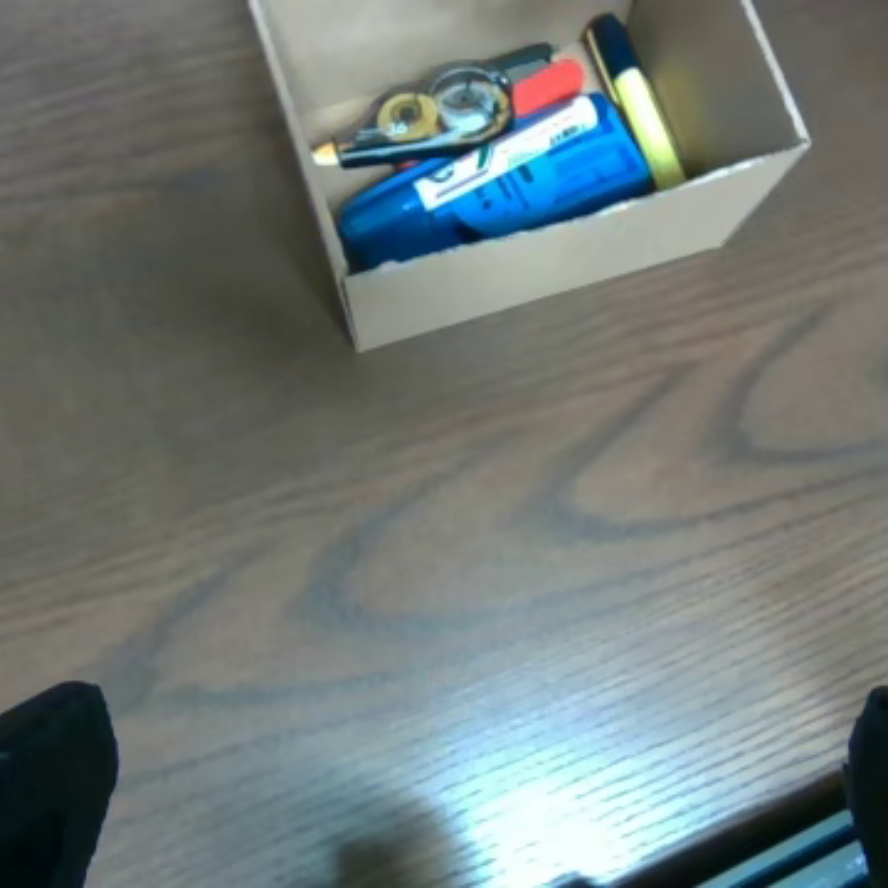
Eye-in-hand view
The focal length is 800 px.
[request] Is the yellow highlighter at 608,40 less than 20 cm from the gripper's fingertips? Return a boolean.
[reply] False
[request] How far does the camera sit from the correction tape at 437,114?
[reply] About 37.0 cm from the camera.
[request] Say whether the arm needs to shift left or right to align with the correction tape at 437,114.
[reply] It's left for the correction tape at 437,114.
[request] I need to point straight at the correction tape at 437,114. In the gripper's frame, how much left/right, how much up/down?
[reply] You'd move 1.7 cm left and 4.7 cm up.
